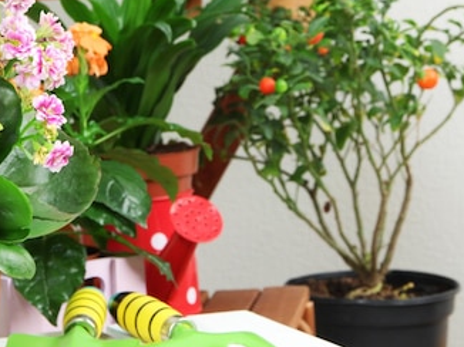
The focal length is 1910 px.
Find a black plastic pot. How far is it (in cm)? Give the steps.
Location: (392, 322)
Edge pixels: (289, 283), (446, 332)
Size in the image = √((446 - 289)² + (332 - 283)²) = 164 px
Real size ≈ 16.2 cm
Depth = focal length × real size / size in the image = 1910 × 16.2 / 164 = 188.7 cm
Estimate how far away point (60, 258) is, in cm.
139.3
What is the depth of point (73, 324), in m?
1.208
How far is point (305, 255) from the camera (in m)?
2.312
